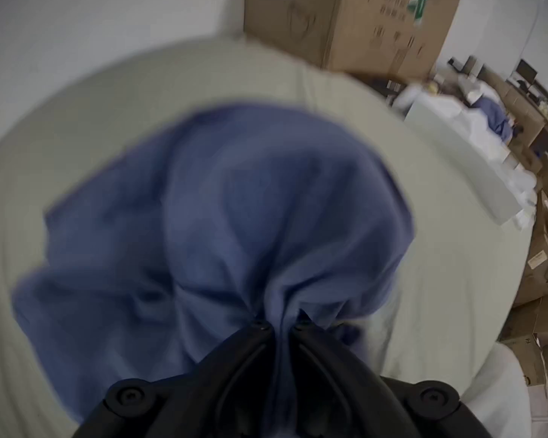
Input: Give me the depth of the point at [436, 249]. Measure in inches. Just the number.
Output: 7.7
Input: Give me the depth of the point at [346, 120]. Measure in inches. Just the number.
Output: 12.1
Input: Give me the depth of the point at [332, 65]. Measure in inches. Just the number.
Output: 17.0
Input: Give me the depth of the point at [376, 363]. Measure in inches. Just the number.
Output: 5.3
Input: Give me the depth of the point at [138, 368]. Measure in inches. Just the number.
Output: 4.6
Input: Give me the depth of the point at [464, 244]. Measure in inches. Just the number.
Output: 7.9
